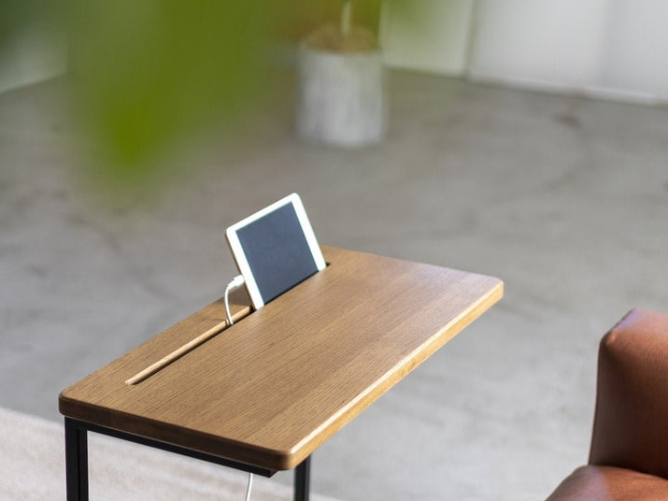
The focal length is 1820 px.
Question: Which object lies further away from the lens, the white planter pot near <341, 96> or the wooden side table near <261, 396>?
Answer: The white planter pot.

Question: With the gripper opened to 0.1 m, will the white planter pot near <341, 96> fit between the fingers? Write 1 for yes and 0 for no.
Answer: 0

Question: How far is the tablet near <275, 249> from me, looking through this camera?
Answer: 2.93 m.

